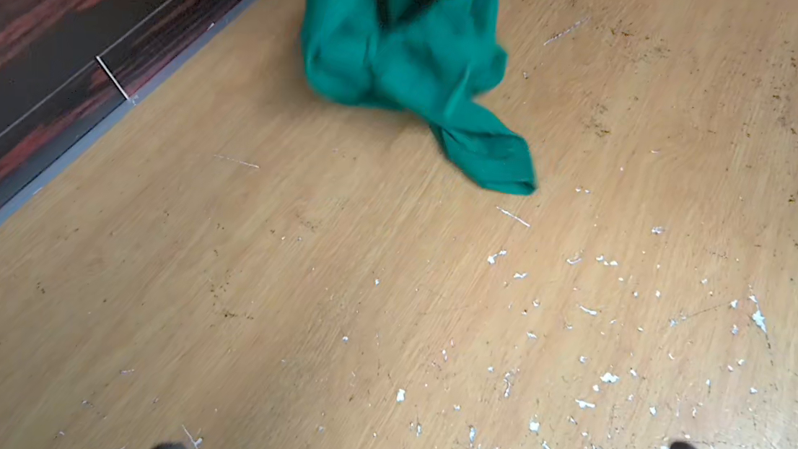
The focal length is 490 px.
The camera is 0.354 m above the table.
